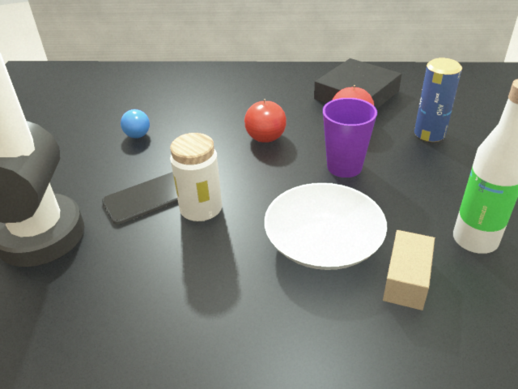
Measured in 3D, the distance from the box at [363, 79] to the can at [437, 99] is 19.4 cm.
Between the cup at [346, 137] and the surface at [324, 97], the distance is 25.5 cm.
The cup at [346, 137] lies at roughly 74.3 cm from the camera.
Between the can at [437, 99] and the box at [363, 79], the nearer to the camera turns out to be the can.
